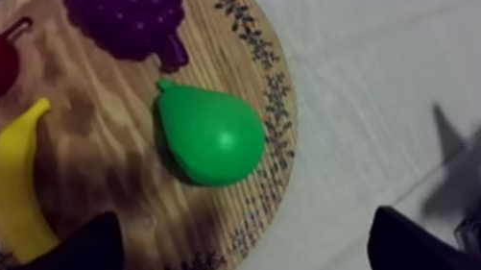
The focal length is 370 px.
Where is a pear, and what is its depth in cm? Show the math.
Position in the image: (212, 125)
Endpoints: (162, 127), (263, 149)
Span in pixels = sqrt((263 - 162)^2 + (149 - 127)^2) = 103 px
Real span: about 7.2 cm
Distance = focal length * real span / span in pixels = 370 * 7.2 / 103 = 25.9 cm
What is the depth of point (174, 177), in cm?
28.9
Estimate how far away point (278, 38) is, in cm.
32.0
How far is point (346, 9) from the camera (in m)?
0.37
